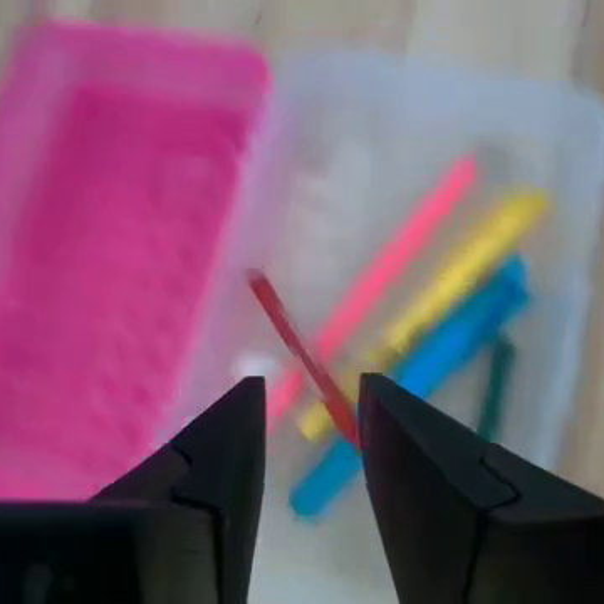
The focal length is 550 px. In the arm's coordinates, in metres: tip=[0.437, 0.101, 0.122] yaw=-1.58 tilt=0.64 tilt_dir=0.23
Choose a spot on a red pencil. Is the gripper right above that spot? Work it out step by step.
Red pencil: at (301, 356)
Spot straight below the gripper: (340, 429)
Error right in the picture ≈ -0.015 m
Error up in the picture ≈ 0.030 m
Picture right, in the arm's axes = (cos(yaw), sin(yaw)) = (cos(-1.58), sin(-1.58)) = (-0.009, -1.000)
Picture up, in the arm's axes = (-sin(yaw), cos(yaw)) = (1.000, -0.009)
Move = error right × picture right + error up × picture up = -0.015 × (-0.009, -1.000) + 0.030 × (1.000, -0.009) = (0.030, 0.015) m
Goal = tip + move = (0.437, 0.101) + (0.030, 0.015) = (0.467, 0.116) m
Length of the move = √(0.030² + 0.015²) = 0.034 m
Lined up (within 0.02 m)? 0.034 ≥ 0.02, so no
